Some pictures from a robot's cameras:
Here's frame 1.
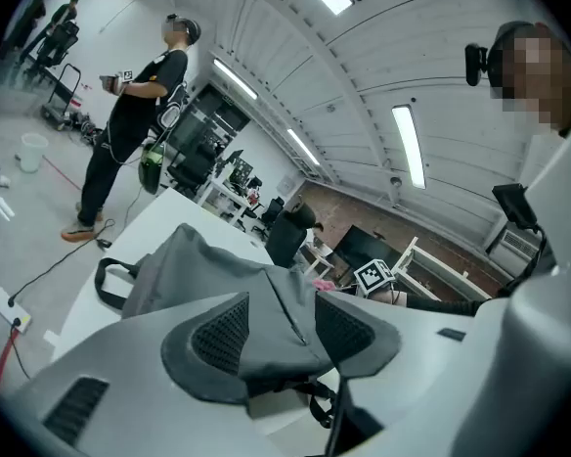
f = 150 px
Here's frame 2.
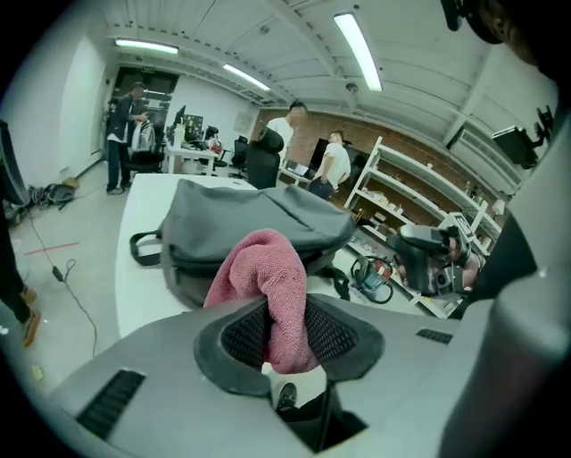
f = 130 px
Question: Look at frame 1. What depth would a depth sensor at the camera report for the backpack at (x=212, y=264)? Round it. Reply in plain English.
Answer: Its depth is about 0.3 m.

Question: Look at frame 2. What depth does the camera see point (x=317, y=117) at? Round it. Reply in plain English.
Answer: Depth: 3.0 m.

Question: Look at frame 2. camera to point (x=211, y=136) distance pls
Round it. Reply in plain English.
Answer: 2.4 m, roughly.

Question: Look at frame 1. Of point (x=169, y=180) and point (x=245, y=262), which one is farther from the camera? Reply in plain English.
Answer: point (x=169, y=180)

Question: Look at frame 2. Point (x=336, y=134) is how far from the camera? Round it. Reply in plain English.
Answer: About 1.6 m.

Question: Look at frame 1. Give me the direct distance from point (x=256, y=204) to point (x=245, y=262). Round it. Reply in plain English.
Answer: ~3.3 m

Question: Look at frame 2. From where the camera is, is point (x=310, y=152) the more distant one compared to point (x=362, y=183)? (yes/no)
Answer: yes

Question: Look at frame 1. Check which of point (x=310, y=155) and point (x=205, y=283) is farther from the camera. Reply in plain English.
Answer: Point (x=310, y=155) is more distant.

